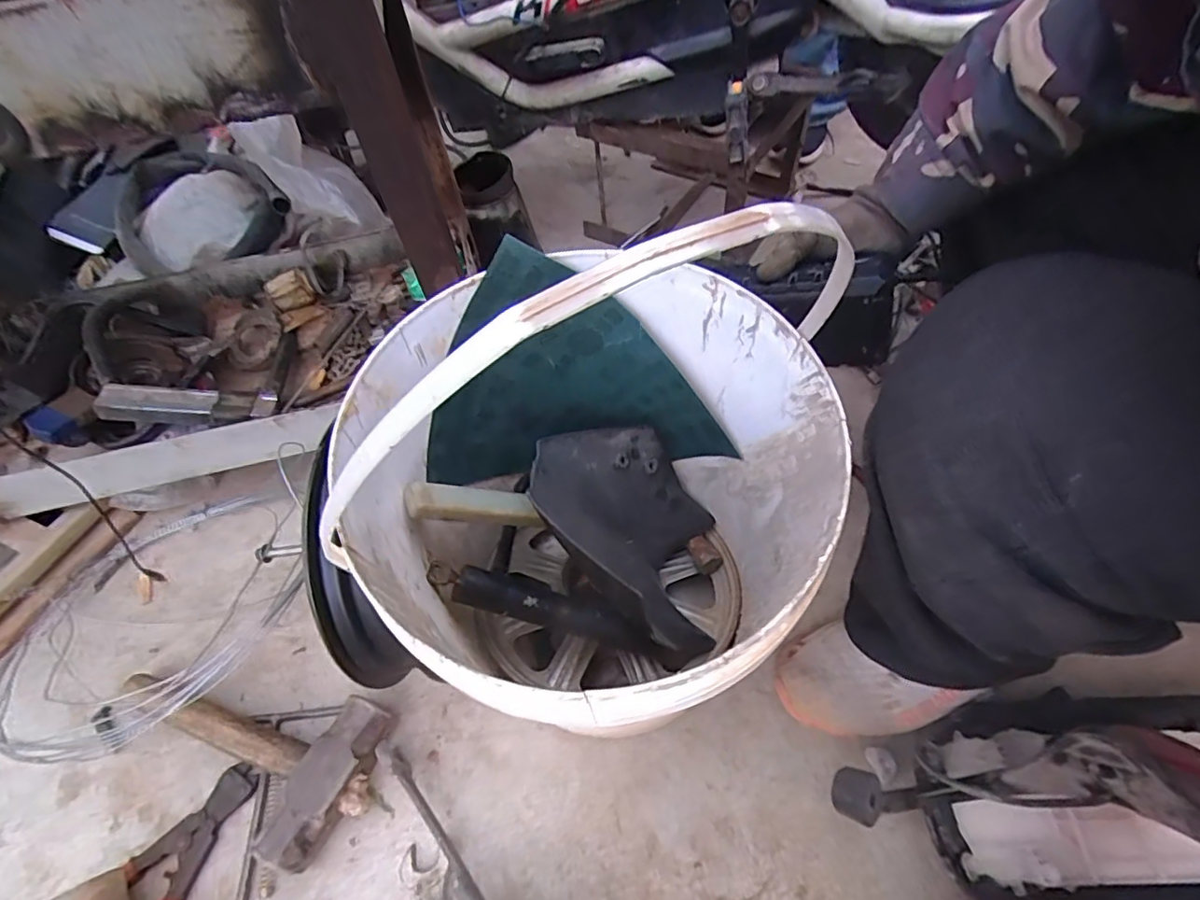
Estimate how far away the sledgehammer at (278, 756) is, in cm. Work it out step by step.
Edge pixels: (169, 722), (394, 722)
Real size across the line of sight ~ 22.4 cm
Size in the image = 394 - 169 = 225 px
Focal length ~ 570 px
Depth = focal length * real size / size in the image = 570 * 22.4 / 225 = 56.7 cm
